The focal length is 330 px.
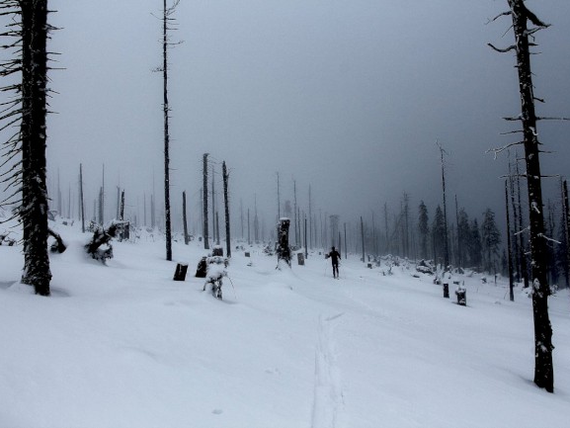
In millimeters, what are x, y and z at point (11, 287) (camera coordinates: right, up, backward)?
(-4901, -1314, -6145)

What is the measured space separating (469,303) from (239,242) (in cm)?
4444

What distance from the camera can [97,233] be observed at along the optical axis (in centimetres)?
1077

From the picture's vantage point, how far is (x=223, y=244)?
5469cm

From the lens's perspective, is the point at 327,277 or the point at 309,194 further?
the point at 309,194

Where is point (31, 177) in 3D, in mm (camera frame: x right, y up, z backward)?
(-4849, 697, -6543)

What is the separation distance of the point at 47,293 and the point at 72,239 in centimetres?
529

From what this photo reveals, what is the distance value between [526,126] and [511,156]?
82.9ft

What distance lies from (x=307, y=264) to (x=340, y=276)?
6.12m

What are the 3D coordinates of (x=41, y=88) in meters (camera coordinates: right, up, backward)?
(-4.75, 2.46, -6.70)

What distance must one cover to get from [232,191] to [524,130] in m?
31.8

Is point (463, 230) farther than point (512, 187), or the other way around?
point (463, 230)

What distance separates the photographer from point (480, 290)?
31.3m

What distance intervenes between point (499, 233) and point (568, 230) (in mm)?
40892

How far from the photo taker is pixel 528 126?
7.05 meters

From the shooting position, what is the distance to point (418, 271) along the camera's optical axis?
3580cm

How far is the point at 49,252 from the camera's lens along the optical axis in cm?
1043

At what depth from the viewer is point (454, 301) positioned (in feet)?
59.2

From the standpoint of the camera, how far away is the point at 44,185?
658cm

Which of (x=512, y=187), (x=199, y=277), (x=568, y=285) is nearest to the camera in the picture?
(x=199, y=277)

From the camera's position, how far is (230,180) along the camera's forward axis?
3724 cm

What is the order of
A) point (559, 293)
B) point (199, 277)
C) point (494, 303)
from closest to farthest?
point (199, 277)
point (494, 303)
point (559, 293)
